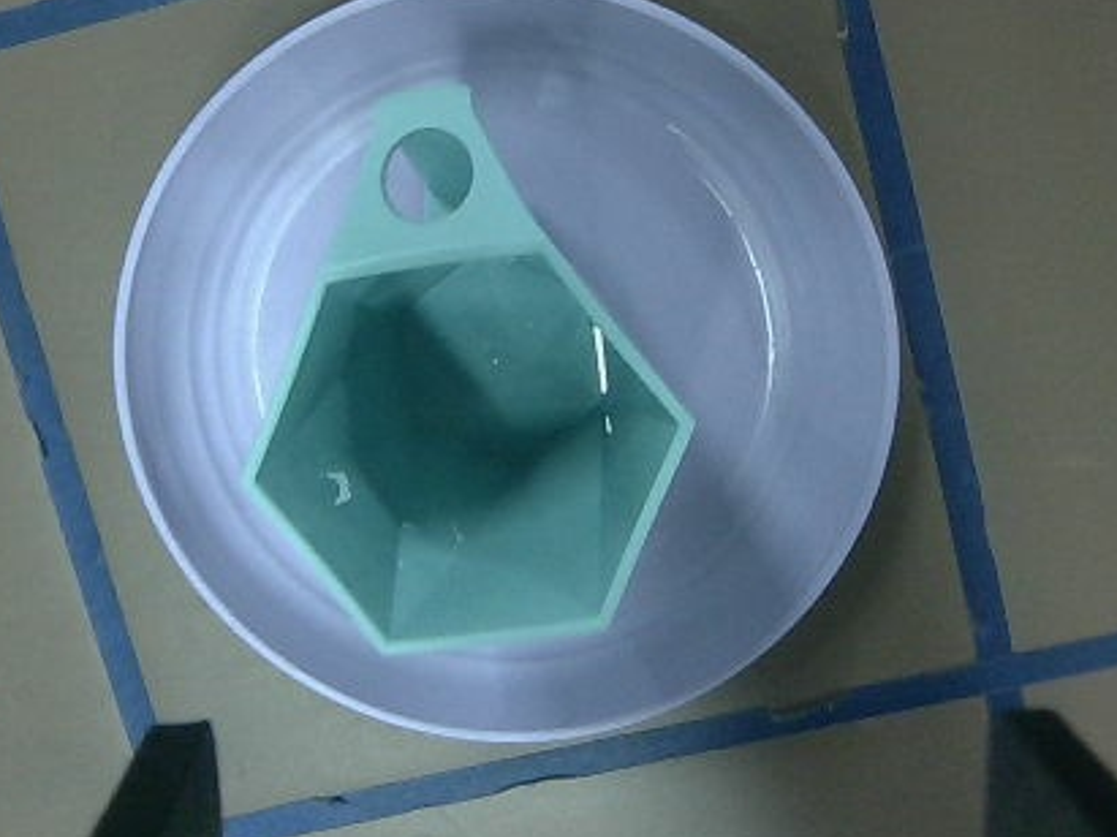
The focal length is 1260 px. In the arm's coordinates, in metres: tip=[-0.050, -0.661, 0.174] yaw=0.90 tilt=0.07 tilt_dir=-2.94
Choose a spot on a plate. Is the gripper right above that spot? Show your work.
Plate: pixel (697, 199)
Going straight down, the gripper lands at: (585, 485)
Gap right in the image ≈ 0.032 m
Gap up in the image ≈ 0.070 m
Image right, in the arm's axes = (cos(yaw), sin(yaw)) = (cos(0.90), sin(0.90)) = (0.622, 0.783)
Image up, in the arm's axes = (-sin(yaw), cos(yaw)) = (-0.783, 0.622)
Move = gap right * image right + gap up * image up = 0.032 * (0.622, 0.783) + 0.070 * (-0.783, 0.622) = (-0.035, 0.069) m
New position = tip + move = (-0.050, -0.661) + (-0.035, 0.069) = (-0.085, -0.592) m
Length of the move = sqrt((-0.035)^2 + 0.069^2) = 0.077 m
Lined up (within 0.02 m)? 0.077 >= 0.02, so no
